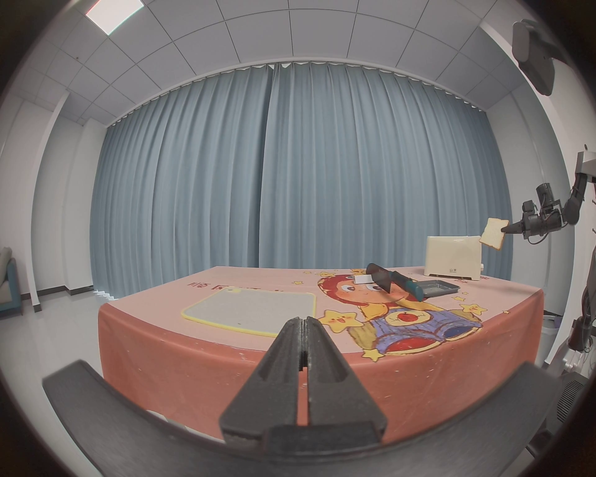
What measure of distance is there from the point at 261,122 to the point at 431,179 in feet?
5.356

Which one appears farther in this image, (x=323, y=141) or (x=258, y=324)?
(x=323, y=141)

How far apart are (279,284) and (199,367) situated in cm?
34.9

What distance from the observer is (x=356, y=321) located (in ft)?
0.846

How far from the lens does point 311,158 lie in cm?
122.2

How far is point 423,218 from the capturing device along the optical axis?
116.0 centimetres

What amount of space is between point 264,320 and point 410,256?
1369 mm

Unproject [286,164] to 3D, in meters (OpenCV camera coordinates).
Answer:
(-0.086, -0.589, 1.239)

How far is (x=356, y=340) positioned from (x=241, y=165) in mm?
1413

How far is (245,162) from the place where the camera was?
4.099 ft

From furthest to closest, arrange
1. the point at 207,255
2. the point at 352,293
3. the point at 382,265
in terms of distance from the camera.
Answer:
the point at 207,255 > the point at 382,265 > the point at 352,293

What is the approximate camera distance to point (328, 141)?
1220 millimetres

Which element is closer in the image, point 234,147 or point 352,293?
point 352,293

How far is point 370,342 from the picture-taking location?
0.194 meters

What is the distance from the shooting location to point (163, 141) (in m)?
1.331

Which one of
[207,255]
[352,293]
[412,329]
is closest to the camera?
[412,329]

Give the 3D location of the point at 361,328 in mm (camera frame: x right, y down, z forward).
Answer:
(108, 153, 233)

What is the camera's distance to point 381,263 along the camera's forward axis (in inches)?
46.48

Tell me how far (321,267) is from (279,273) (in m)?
0.630

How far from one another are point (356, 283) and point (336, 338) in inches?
11.91

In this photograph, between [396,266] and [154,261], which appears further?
[154,261]

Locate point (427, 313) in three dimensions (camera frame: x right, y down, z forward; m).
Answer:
(0.262, 0.154, 0.247)

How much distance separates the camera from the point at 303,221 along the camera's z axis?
4.116ft
